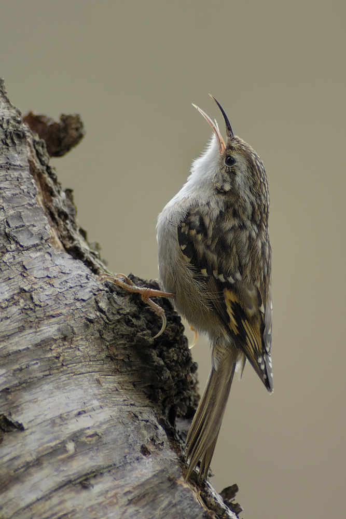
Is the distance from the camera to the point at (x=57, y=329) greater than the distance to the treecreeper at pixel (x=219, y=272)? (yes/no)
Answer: no
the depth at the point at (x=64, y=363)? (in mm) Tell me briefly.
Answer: From the lens, the point at (x=64, y=363) is about 147 mm away.
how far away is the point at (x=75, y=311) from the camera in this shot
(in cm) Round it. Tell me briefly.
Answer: The camera sees the point at (x=75, y=311) at a depth of 16 cm.
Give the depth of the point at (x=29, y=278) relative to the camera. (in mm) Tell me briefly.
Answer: The distance between the lens and the point at (x=29, y=278) is 157 mm.
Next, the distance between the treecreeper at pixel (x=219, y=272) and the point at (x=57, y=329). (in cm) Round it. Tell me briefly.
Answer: The 3D distance between the treecreeper at pixel (x=219, y=272) and the point at (x=57, y=329) comes to 6 cm.
